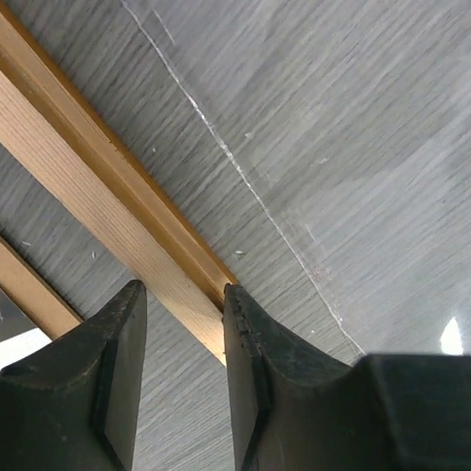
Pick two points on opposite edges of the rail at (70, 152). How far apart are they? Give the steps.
Real size ≈ 2.6 cm
Edge pixels: (40, 183), (101, 121)
Apparent size = √((101 − 40)² + (183 − 121)²) = 87 px
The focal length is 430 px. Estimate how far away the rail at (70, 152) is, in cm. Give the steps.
Distance = focal length × real size ÷ apparent size = 430 × 2.6 ÷ 87 = 12.9 cm
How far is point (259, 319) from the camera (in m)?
0.106
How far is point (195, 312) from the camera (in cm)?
15.2
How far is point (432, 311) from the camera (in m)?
0.172
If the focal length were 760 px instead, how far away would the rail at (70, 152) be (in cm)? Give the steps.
Distance = focal length × real size ÷ apparent size = 760 × 2.6 ÷ 87 = 22.7 cm
